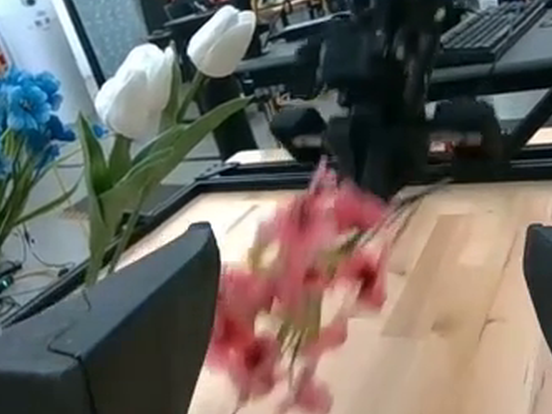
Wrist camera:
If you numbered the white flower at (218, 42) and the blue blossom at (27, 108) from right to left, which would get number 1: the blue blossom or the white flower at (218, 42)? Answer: The white flower.
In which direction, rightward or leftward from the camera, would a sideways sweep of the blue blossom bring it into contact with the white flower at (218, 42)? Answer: Rightward.
